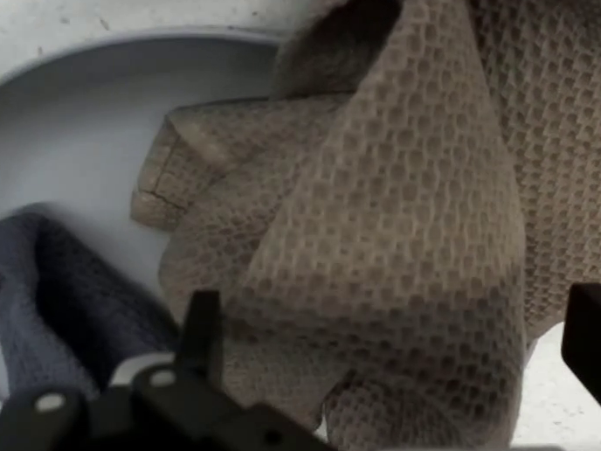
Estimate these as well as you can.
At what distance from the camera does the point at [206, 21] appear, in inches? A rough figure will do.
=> Around 8in.
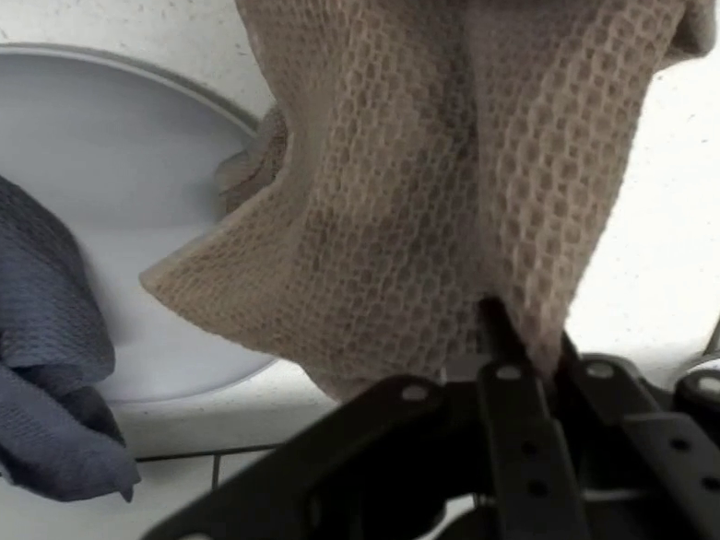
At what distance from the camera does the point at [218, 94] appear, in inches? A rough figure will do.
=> Around 13in.
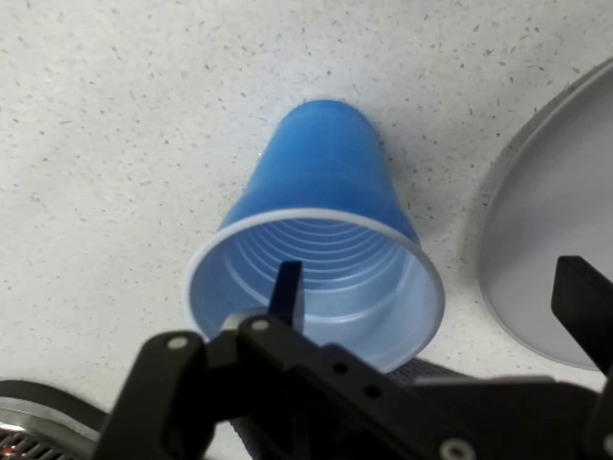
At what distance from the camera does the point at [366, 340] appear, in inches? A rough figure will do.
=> Around 8in.
